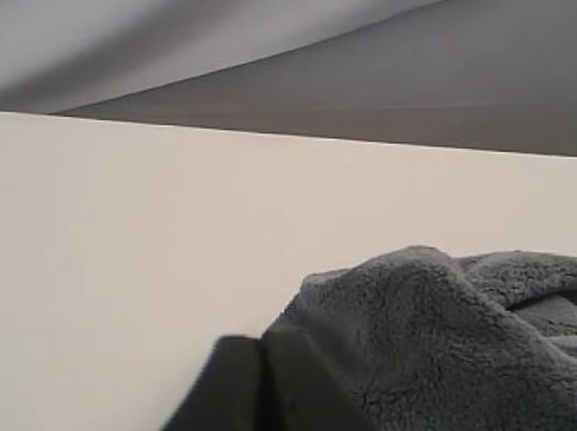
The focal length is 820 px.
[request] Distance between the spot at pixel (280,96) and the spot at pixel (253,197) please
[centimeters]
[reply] ~49.0 centimeters
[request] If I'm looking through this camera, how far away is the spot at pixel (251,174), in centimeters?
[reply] Close to 62.0 centimeters.
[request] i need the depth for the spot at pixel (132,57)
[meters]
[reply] About 1.035 meters.
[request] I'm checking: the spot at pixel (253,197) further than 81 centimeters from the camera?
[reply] No.
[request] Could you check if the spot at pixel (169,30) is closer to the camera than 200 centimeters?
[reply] Yes.
